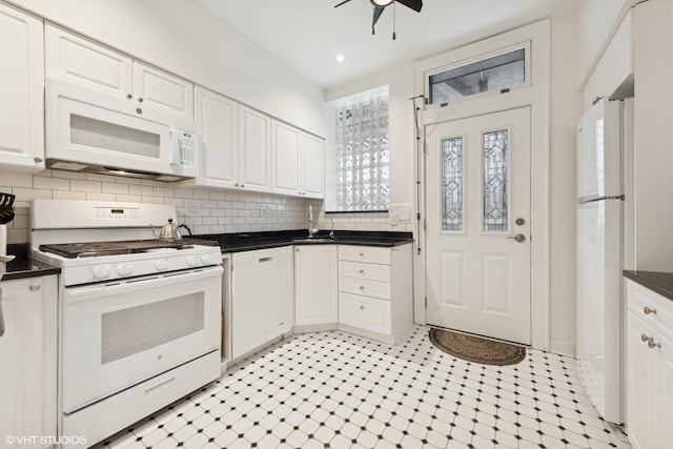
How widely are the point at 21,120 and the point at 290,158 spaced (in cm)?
200

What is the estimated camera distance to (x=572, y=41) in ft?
7.52

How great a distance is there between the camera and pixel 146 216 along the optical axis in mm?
2123

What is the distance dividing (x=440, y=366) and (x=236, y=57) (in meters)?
3.08

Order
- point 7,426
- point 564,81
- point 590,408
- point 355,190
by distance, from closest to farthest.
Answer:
point 7,426 → point 590,408 → point 564,81 → point 355,190

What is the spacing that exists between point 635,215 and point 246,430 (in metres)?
2.24

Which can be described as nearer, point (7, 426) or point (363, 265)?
point (7, 426)

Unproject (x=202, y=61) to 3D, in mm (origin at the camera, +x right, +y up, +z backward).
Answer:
(-1054, 1282, -2225)

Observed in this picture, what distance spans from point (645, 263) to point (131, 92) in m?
3.05

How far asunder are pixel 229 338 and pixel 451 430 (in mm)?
1553

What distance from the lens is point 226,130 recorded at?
2430 mm

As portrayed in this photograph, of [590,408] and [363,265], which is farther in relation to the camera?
[363,265]

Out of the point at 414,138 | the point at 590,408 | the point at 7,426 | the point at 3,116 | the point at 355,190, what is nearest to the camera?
the point at 7,426

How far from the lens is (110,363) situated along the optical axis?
1.45 m

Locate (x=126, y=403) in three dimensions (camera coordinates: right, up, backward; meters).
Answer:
(-1.10, -0.94, -1.49)

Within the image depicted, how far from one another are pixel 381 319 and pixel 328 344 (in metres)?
0.53

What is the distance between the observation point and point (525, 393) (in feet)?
5.96

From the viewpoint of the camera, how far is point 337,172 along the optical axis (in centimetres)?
376

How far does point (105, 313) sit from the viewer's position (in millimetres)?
1435

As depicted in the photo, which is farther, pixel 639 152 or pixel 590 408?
pixel 590 408

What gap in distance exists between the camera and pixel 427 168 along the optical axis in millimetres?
2971

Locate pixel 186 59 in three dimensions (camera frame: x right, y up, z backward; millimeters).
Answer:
(-1126, 1240, -2125)

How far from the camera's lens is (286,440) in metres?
1.45
